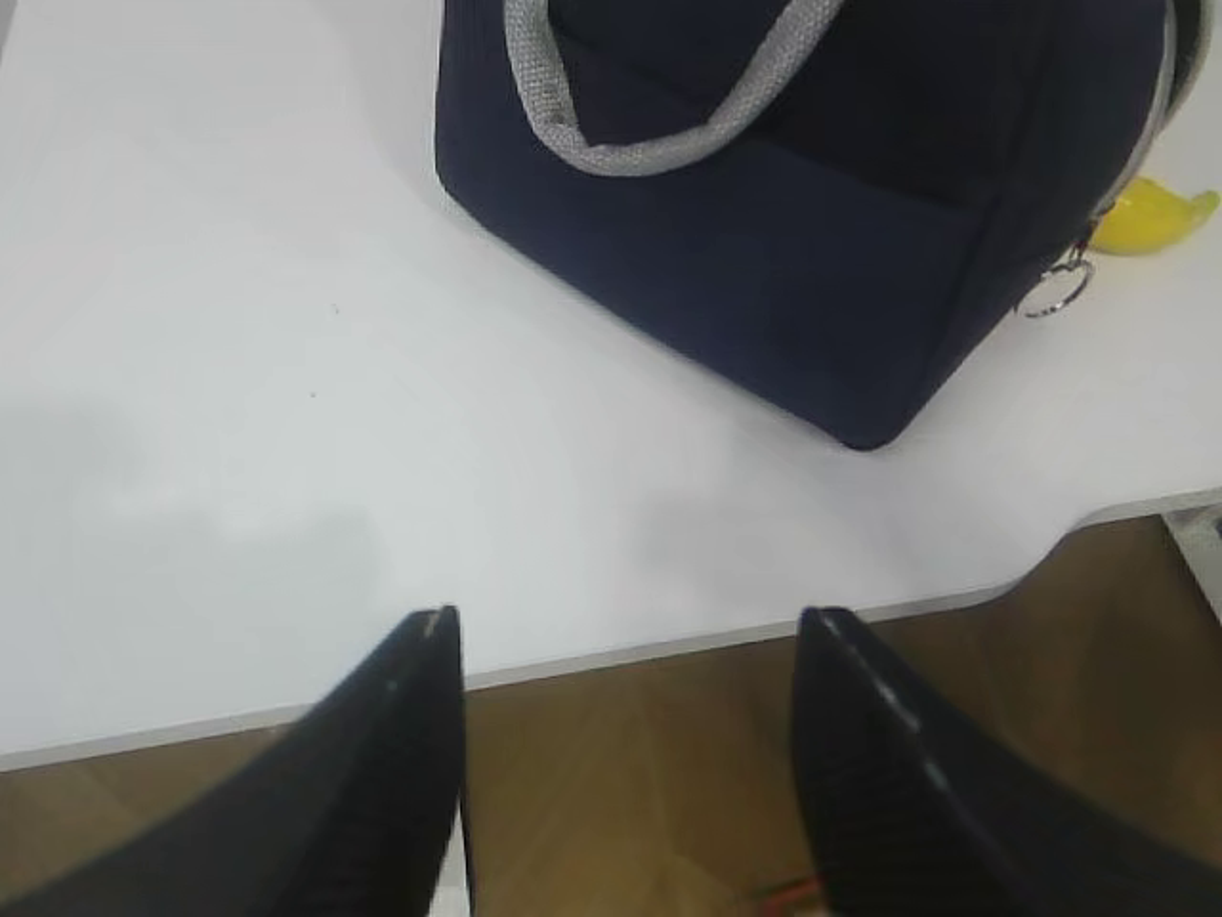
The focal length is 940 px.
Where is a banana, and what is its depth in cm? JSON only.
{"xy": [1152, 218], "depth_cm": 40.8}
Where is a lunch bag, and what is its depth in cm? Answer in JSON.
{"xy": [812, 191], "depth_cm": 28.7}
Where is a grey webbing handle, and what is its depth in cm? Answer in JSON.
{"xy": [541, 77], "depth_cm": 29.3}
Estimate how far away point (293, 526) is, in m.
0.33
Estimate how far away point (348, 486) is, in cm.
33.6
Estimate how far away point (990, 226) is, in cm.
27.8
